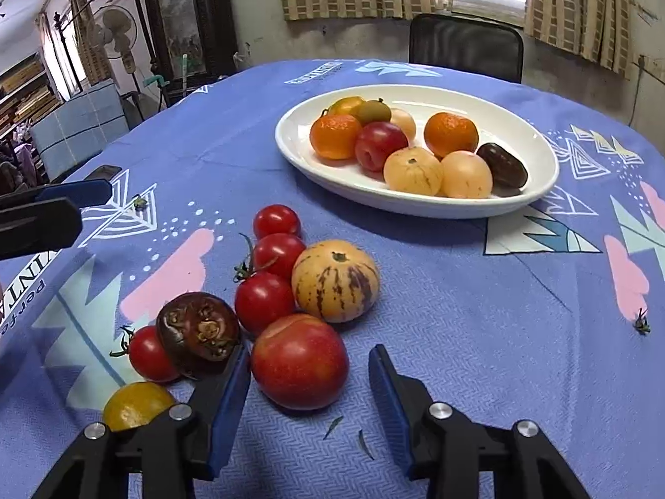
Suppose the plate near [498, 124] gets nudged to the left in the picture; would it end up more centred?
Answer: yes
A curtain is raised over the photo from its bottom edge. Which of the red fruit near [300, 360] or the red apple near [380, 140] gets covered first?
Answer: the red fruit
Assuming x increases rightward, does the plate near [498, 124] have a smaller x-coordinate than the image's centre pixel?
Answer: no
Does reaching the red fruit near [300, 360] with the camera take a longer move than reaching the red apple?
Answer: no
